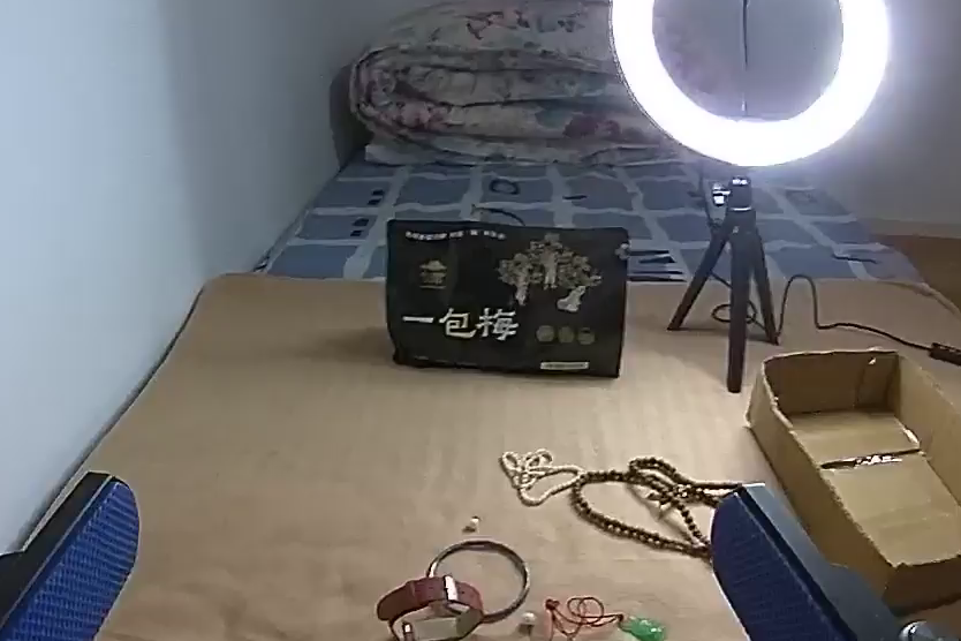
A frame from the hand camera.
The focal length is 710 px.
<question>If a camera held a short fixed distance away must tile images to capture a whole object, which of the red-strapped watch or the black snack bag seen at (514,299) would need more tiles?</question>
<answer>The black snack bag</answer>
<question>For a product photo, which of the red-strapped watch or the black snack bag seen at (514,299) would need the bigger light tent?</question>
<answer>The black snack bag</answer>
